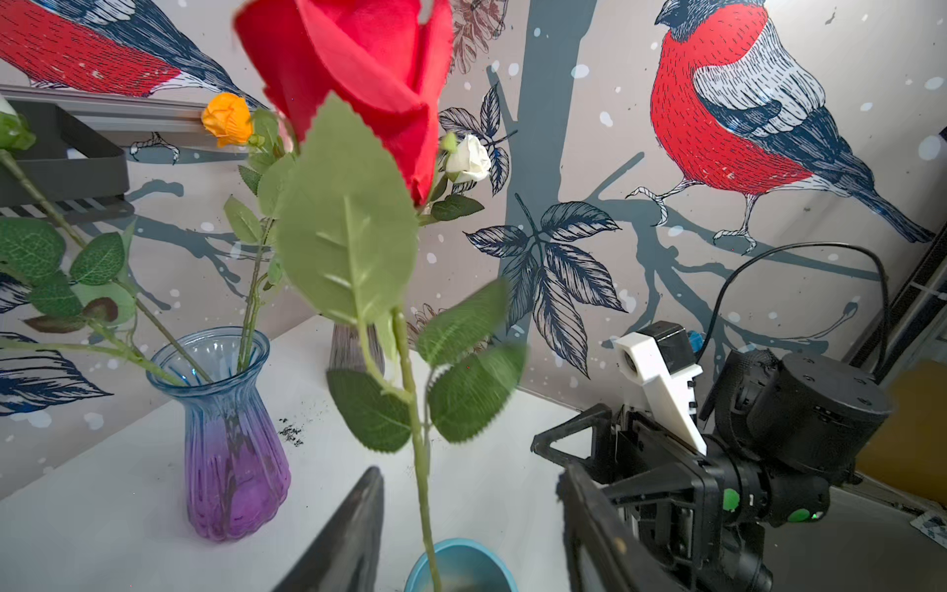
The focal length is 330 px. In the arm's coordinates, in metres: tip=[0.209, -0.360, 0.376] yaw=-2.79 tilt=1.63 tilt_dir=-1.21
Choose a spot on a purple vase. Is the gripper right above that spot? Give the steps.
Purple vase: at (235, 459)
Spot straight below the gripper: below the picture
Error right in the picture ≈ -0.228 m
Error up in the picture ≈ 0.200 m
Picture right, in the arm's axes = (cos(yaw), sin(yaw)) = (cos(-2.79), sin(-2.79)) = (-0.939, -0.344)
Picture up, in the arm's axes = (-sin(yaw), cos(yaw)) = (0.344, -0.939)
Move = error right · picture right + error up · picture up = -0.228 · (-0.939, -0.344) + 0.200 · (0.344, -0.939) = (0.283, -0.109) m
New position = tip + move = (0.209, -0.360) + (0.283, -0.109) = (0.492, -0.469) m
Distance to move = √(0.283² + (-0.109)²) = 0.303 m
Lined up (within 0.02 m)? 0.303 ≥ 0.02, so no
